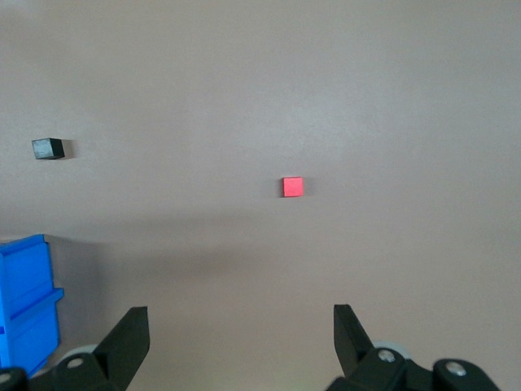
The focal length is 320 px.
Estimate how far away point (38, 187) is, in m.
0.626
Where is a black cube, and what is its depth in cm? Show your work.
Position in the image: (48, 148)
Endpoints: (48, 138), (48, 159)
Apparent span = 159 - 138 = 21 px
True span ~ 4.0 cm
Distance from the camera = focal length * true span / apparent span = 320 * 4.0 / 21 = 61.0 cm
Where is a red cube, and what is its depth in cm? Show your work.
Position in the image: (293, 186)
Endpoints: (281, 187), (304, 187)
Apparent span = 304 - 281 = 23 px
True span ~ 4.3 cm
Distance from the camera = focal length * true span / apparent span = 320 * 4.3 / 23 = 59.8 cm
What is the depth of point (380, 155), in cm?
62.5
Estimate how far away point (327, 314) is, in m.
0.659
